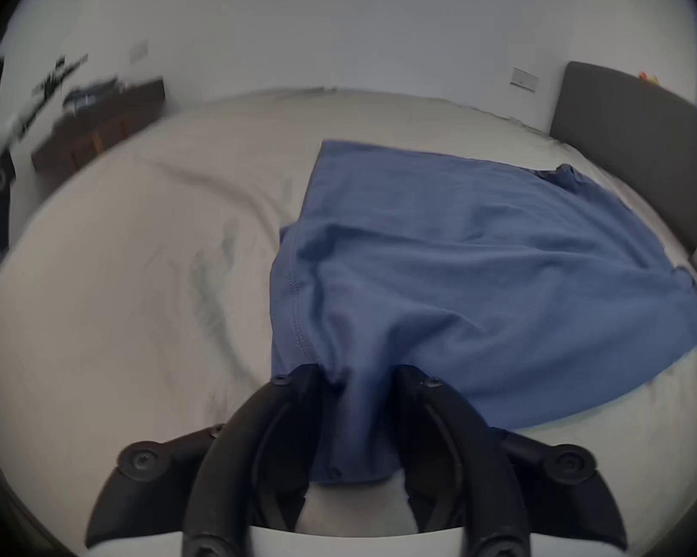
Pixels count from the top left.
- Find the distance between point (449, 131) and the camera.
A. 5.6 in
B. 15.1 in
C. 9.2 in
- B.
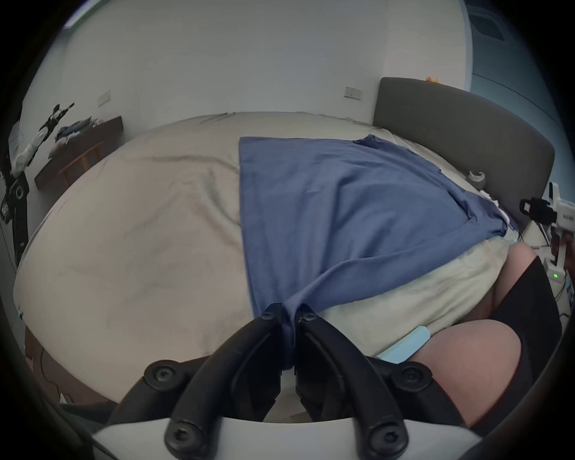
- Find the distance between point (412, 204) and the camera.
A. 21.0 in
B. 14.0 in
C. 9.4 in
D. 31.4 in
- C.
